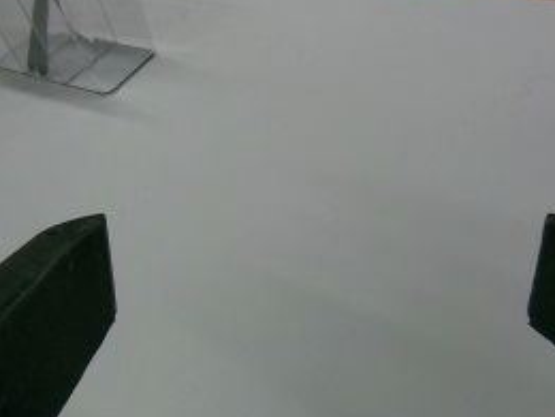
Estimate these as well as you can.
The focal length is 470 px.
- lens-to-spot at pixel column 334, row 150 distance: 26.0 cm
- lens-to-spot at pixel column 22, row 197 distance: 26.4 cm
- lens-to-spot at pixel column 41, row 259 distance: 7.1 cm
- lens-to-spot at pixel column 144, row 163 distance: 27.1 cm
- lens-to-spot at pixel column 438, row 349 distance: 18.3 cm
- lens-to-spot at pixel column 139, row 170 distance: 26.9 cm
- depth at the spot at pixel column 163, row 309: 20.8 cm
